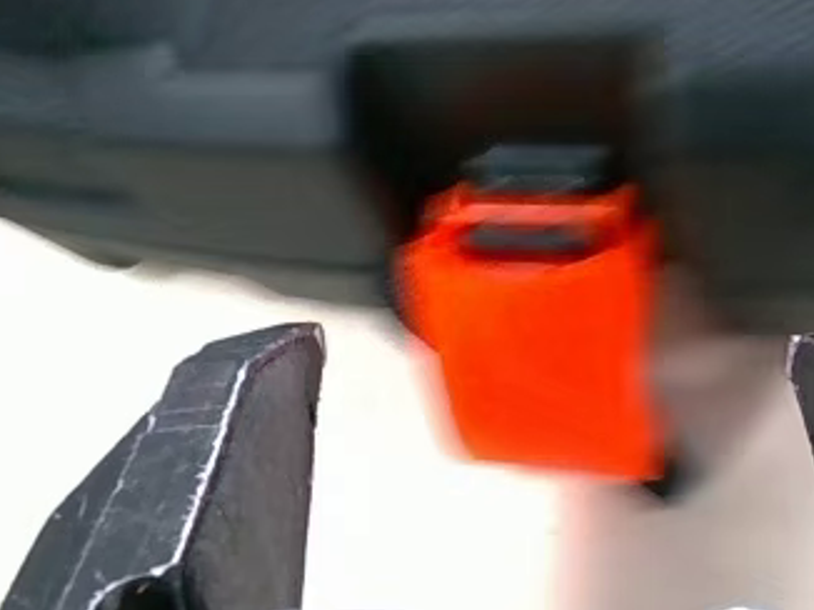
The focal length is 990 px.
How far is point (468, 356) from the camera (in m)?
0.115
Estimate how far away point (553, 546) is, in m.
0.143
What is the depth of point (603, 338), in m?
0.110
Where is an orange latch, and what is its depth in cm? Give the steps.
Pixel: (530, 291)
Edge pixels: (523, 195), (536, 465)
Size in pixels = sqrt((536 - 523)^2 + (465 - 195)^2) = 270 px
True size ≈ 3.2 cm
Depth = focal length * true size / size in pixels = 990 * 3.2 / 270 = 11.7 cm
